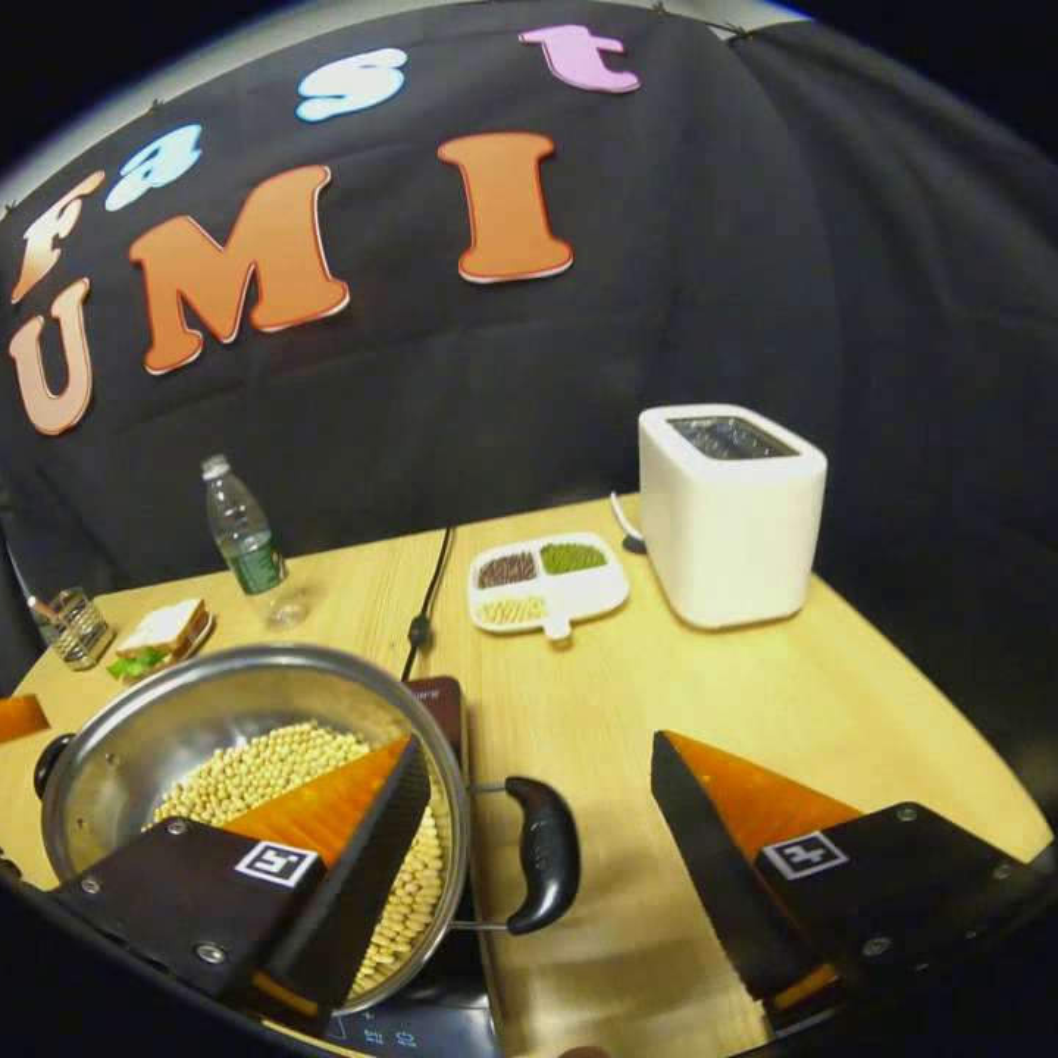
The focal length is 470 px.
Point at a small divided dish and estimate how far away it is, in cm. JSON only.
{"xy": [551, 578], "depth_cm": 47.6}
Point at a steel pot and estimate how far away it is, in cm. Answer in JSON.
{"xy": [218, 700], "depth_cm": 25.6}
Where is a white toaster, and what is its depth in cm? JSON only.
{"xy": [735, 475], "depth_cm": 29.1}
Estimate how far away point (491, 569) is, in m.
0.52
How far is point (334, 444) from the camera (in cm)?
65.0
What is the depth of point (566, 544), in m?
0.53
